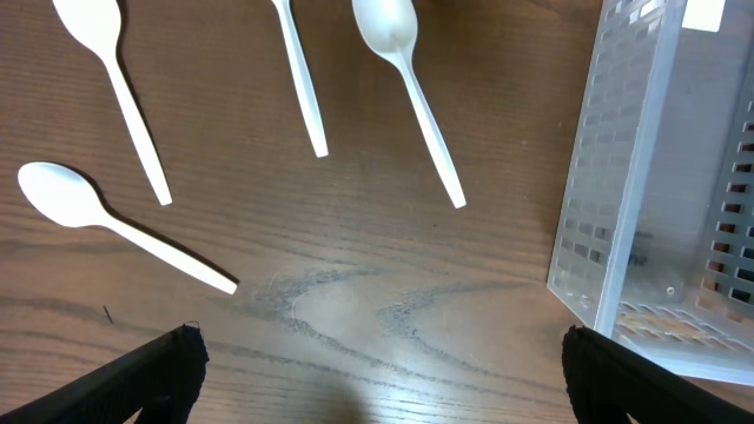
(1) Do we move right or left to line up with the white container at (650,277)?
a: right b: left
Solution: a
(2) Do we move right or left to line up with the white plastic spoon at (59,190)?
a: right b: left
Solution: b
(3) How far must you still advance to be level with the white plastic spoon at (59,190)?
a: 0.171 m b: 0.267 m
Solution: a
(4) In the direction the fingers point, how far is the white container at (650,277) ahead of the jaws?
a: 0.092 m b: 0.436 m c: 0.155 m d: 0.260 m
Solution: c
